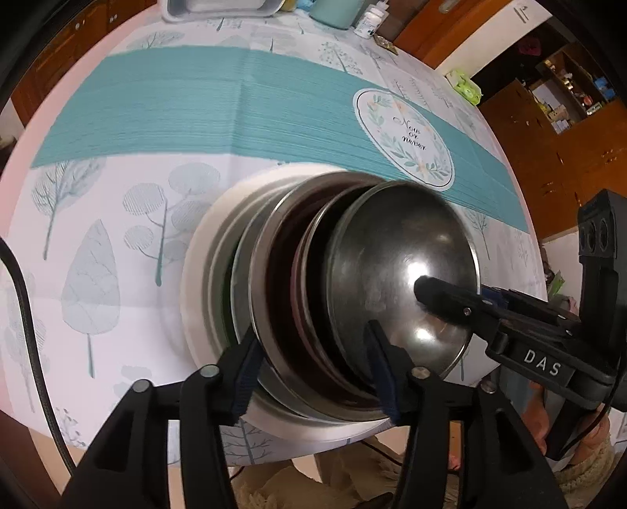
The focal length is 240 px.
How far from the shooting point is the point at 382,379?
8.0 cm

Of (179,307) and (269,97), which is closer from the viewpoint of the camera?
(179,307)

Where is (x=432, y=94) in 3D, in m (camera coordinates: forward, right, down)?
(0.430, 0.299, -0.425)

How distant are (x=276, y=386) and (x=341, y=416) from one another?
0.039 metres

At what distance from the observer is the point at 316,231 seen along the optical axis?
10.7 cm

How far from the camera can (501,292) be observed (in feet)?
0.458

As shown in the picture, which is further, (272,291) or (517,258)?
(517,258)

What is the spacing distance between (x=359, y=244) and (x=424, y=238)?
0.048 m

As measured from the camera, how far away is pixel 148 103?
0.167 meters

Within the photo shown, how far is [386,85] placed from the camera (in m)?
0.340

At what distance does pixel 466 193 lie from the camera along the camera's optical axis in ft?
1.096

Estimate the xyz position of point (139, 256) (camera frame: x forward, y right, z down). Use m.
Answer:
(0.143, -0.125, -0.007)

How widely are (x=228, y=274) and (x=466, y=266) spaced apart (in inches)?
6.15

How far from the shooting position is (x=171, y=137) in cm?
17.1

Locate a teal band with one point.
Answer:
(164, 117)

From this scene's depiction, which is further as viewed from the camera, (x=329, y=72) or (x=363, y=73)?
(x=363, y=73)

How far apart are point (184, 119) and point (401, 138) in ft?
0.925

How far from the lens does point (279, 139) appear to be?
0.700 feet
